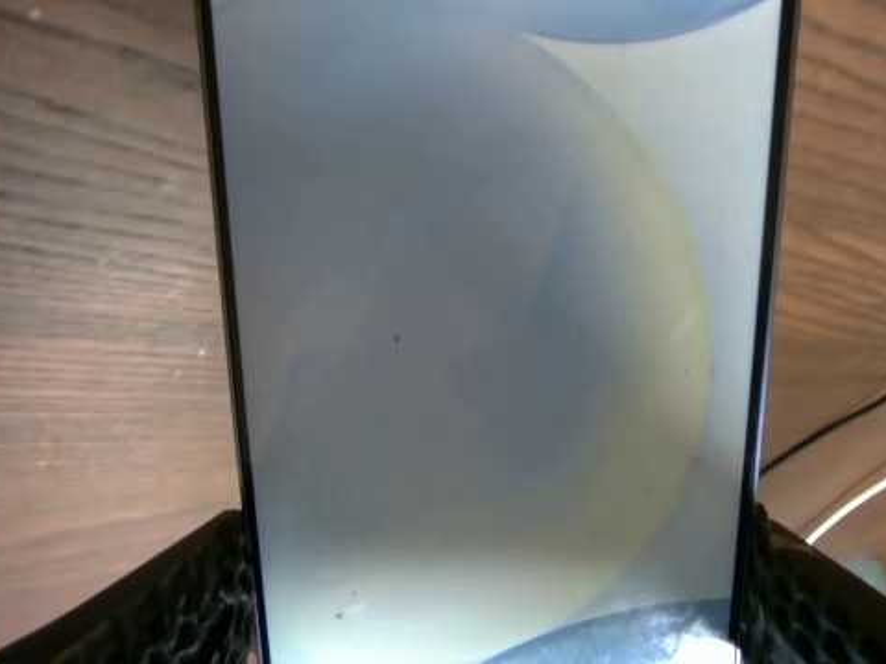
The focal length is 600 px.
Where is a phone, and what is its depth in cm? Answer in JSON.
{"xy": [497, 159], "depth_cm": 7.6}
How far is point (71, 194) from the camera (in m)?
0.123
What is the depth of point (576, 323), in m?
0.082
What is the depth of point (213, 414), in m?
0.184
